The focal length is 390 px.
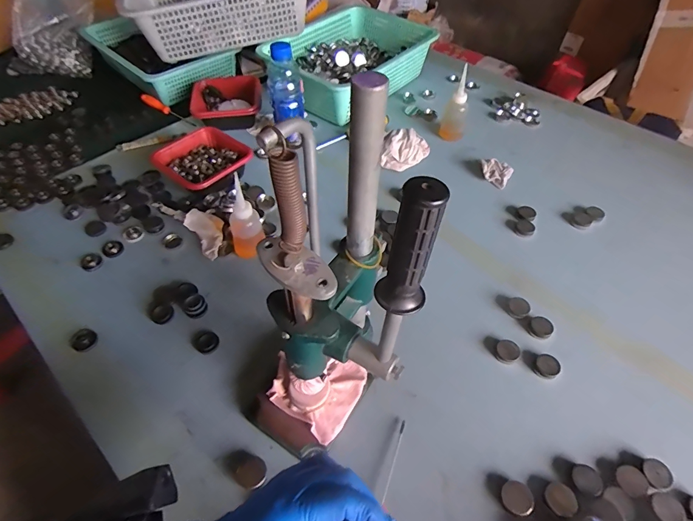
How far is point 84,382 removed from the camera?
53.7 cm

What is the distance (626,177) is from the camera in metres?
0.809

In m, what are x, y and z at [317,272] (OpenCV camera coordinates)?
(-0.021, 0.009, 0.288)

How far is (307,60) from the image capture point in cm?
101.3

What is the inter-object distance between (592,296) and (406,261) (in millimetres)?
532

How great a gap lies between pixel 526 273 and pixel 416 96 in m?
0.590

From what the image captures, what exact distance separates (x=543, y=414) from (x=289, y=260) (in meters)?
0.439

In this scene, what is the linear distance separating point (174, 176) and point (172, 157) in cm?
4.8

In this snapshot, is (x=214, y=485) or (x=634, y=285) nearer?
(x=214, y=485)

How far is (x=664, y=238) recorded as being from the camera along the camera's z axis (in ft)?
2.326

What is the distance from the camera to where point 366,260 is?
405 millimetres

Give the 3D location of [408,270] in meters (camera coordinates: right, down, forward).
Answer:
(0.042, 0.007, 0.263)

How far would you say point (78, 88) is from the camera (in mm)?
1009

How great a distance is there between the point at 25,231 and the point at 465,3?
237.8 cm

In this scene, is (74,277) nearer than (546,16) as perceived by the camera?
Yes

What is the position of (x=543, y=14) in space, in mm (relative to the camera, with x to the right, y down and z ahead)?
(1021, -1273, 2009)

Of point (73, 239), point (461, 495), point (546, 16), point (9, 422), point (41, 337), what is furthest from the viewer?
point (546, 16)

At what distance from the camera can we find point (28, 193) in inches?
30.44

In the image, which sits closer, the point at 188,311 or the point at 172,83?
the point at 188,311

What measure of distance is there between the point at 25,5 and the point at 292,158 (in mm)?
1175

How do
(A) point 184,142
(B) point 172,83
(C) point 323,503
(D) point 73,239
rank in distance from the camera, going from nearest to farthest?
1. (C) point 323,503
2. (D) point 73,239
3. (A) point 184,142
4. (B) point 172,83

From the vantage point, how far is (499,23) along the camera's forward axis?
7.039 ft

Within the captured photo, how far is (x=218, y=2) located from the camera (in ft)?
2.644
